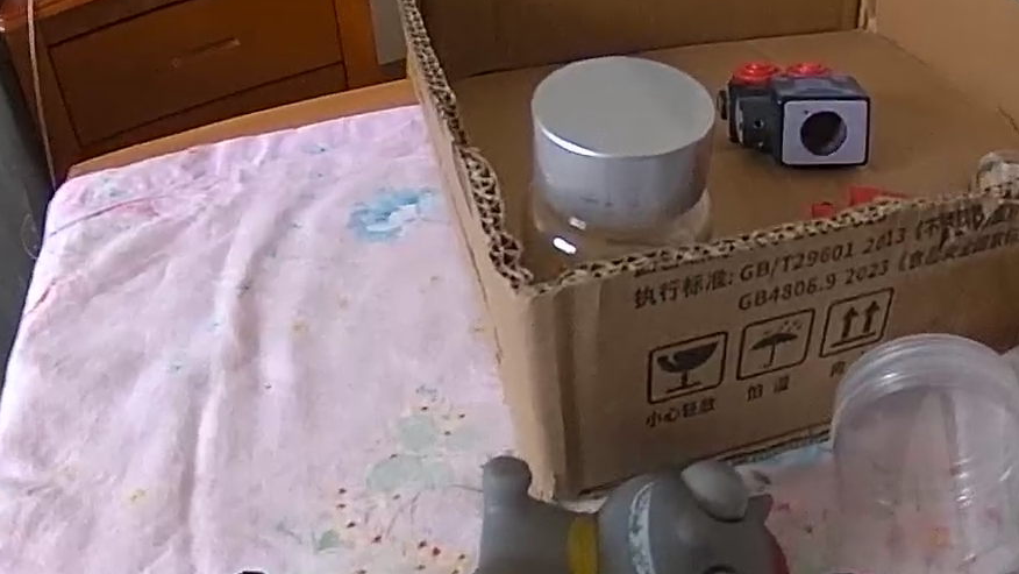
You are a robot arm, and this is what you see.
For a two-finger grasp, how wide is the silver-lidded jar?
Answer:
3.7 centimeters wide.
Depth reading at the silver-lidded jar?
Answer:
The depth is 17.4 centimeters.
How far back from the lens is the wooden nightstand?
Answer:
Maybe 96.8 centimeters.
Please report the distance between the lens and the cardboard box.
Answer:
Maybe 20.4 centimeters.
